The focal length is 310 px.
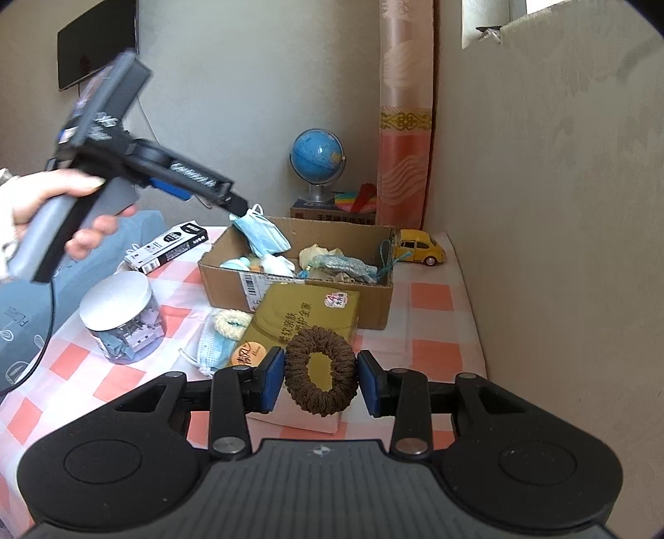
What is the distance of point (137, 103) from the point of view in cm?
116.7

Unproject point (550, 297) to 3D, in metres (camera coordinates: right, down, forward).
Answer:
(0.173, 0.011, 0.186)

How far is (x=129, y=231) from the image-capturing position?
32.00 inches

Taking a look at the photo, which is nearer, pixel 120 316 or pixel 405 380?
pixel 405 380

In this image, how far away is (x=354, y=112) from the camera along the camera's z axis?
1.104 metres

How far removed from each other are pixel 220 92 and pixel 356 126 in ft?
2.034

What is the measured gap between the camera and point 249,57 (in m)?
1.017

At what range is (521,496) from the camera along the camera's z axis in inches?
1.44

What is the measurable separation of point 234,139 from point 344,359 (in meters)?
1.363

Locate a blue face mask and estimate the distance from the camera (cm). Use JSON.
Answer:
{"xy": [260, 234], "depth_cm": 41.8}

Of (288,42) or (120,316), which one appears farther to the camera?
(288,42)

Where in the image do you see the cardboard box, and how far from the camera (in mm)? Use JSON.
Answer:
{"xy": [320, 265], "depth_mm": 359}

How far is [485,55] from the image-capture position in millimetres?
294

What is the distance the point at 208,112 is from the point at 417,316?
1.322 m

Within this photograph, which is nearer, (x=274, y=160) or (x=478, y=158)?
(x=478, y=158)

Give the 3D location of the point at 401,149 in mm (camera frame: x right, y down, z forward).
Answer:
(221, -369, 774)

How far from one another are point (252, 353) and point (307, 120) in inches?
46.04

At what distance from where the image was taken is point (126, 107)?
15.9 cm

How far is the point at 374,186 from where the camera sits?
124.3cm
